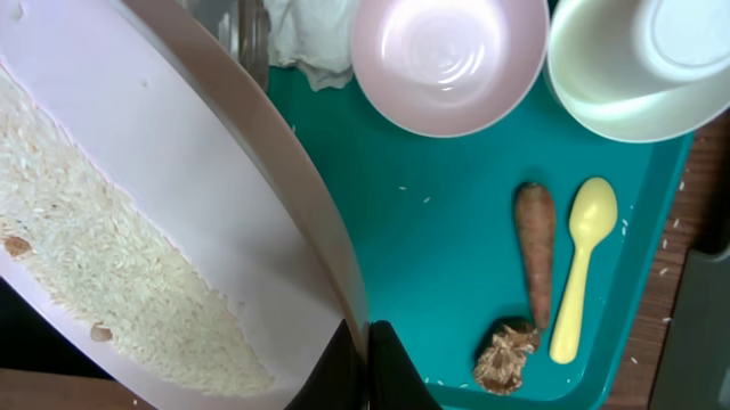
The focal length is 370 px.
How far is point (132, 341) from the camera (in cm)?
14.7
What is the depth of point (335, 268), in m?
0.073
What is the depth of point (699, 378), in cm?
27.3
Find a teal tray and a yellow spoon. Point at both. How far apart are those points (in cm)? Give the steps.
Teal tray: pixel (437, 248), depth ≈ 30.8 cm
Yellow spoon: pixel (594, 214), depth ≈ 27.7 cm
Difference across the image ≈ 11.7 cm
Depth difference = 30.8 − 27.7 = 3.1 cm
Straight-line distance = √(difference across the image² + depth difference²) = √(11.7² + 3.1²) = 12.1 cm
